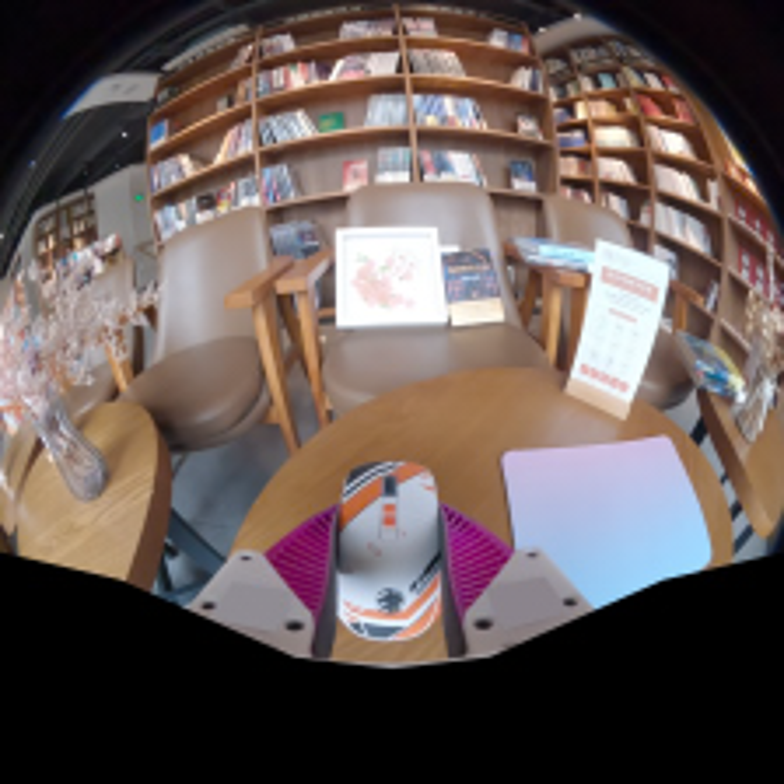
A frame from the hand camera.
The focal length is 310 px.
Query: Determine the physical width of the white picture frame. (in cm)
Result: 27.8 cm
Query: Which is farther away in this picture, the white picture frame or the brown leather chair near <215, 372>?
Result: The white picture frame
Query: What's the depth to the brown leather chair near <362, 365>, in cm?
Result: 64.0 cm
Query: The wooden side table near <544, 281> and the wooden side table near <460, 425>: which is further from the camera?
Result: The wooden side table near <544, 281>
